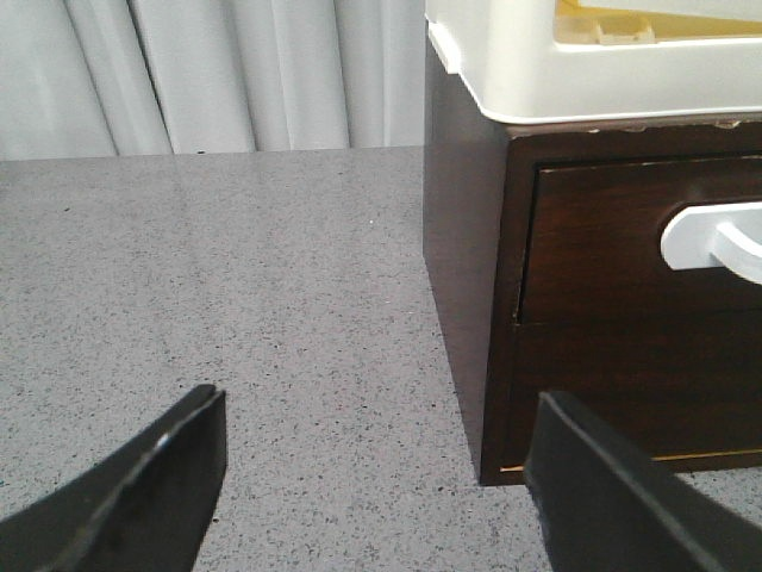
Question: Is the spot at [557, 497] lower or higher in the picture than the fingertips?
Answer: lower

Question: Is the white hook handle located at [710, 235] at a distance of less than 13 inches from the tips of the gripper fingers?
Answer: yep

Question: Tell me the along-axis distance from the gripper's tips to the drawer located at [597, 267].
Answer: 14.1 centimetres

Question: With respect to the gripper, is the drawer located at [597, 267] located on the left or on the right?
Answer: right

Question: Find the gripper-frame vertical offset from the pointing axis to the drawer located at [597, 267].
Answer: down by 2.0 centimetres

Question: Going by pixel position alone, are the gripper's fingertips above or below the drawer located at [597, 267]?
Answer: below

